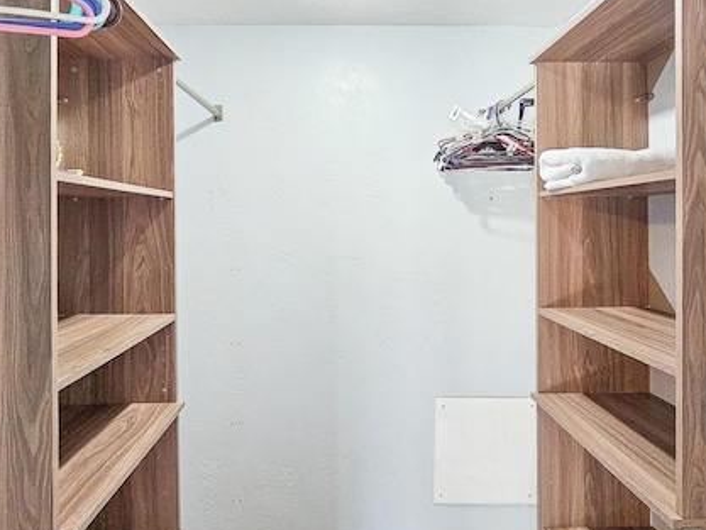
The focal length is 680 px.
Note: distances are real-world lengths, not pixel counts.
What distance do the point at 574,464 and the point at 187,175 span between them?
1701 millimetres

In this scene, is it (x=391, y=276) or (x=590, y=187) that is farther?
(x=391, y=276)

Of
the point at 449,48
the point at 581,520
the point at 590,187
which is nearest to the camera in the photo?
the point at 590,187

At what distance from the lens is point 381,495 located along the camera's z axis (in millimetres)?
2671

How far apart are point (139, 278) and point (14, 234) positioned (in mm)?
839

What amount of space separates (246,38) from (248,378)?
4.26 ft

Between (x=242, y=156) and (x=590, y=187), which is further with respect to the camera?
(x=242, y=156)

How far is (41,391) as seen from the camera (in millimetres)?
1057

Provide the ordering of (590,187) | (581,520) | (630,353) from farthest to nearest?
1. (581,520)
2. (590,187)
3. (630,353)

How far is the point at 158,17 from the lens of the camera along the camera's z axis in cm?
252

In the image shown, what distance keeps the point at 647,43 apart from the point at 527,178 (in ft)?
3.10

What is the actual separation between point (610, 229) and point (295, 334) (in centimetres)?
126

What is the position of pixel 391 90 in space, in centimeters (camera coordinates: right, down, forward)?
(15, -67, 260)

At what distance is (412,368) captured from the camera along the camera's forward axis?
104 inches

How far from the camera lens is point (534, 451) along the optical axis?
264 cm

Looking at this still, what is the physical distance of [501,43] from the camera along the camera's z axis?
260 cm

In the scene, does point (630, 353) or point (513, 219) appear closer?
point (630, 353)

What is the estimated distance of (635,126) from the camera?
1.90 metres

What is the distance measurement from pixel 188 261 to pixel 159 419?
97 centimetres

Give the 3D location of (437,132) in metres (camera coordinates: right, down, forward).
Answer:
(0.33, -0.51, 2.60)

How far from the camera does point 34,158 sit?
1039 millimetres

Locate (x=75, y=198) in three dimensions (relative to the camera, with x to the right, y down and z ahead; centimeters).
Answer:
(-74, -18, 185)

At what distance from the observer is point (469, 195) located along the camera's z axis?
8.57ft
